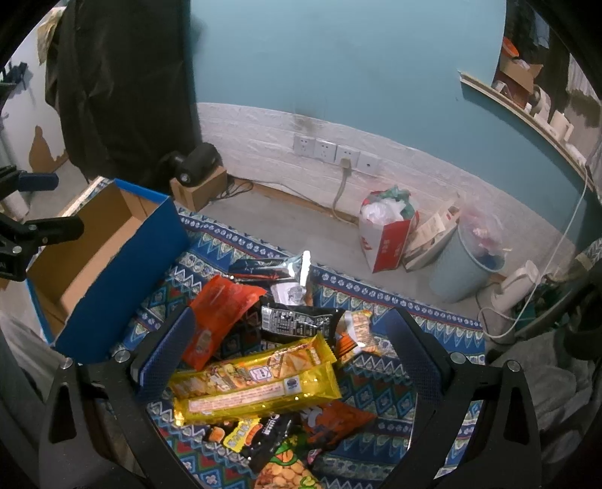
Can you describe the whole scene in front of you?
My gripper is over a blue patterned cloth covered with packaged snacks in yellow, red, black and other colours, with an empty blue cardboard box on the left. Behind the cloth, a red and white bag and a lined bin stand on the floor near a wall that is white brick below and blue above. A row of power sockets is set in the wall, and a large black cover hangs at the upper left.
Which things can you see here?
I see snack packets, a patterned cloth, an open blue box, a bin, a red and white bag and wall sockets.
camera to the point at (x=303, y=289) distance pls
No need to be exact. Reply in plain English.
32 cm.
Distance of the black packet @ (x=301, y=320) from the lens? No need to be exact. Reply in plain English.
The depth is 26 cm.
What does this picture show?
A pile of colourful snack packets lies on a blue patterned cloth between the gripper's fingers, with an open blue box to the left.
